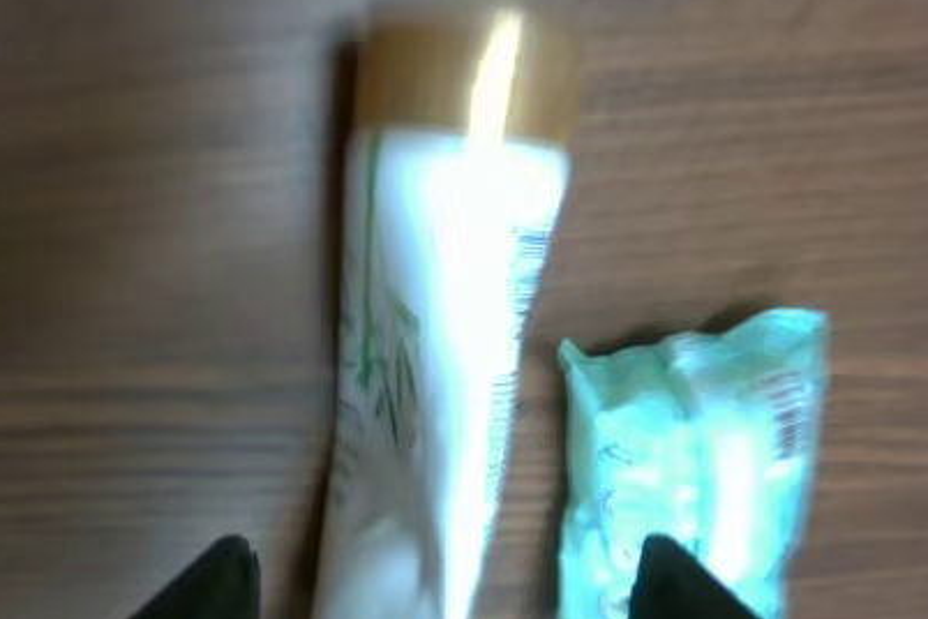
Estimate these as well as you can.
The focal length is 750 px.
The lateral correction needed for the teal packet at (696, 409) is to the right.
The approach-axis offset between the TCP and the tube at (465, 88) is 8.1 centimeters.
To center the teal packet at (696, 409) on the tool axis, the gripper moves 7.1 centimeters right and 4.1 centimeters down.
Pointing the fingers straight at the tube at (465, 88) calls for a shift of 0.7 centimeters right and 4.7 centimeters up.
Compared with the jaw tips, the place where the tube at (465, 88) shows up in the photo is higher.
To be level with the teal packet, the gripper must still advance 9.9 centimeters.
